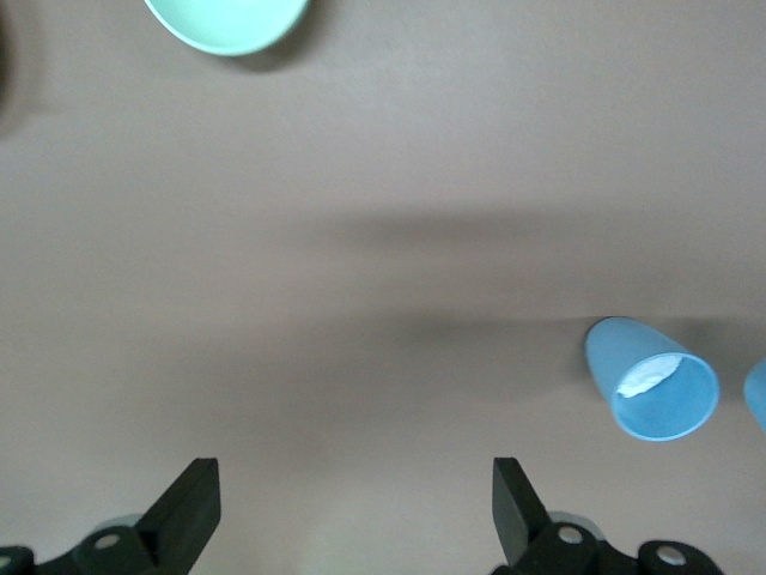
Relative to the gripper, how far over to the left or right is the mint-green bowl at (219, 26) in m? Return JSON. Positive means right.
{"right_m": -0.122}
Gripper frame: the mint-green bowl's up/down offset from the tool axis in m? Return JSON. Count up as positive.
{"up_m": 0.254}
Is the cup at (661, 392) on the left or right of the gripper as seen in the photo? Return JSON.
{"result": "right"}
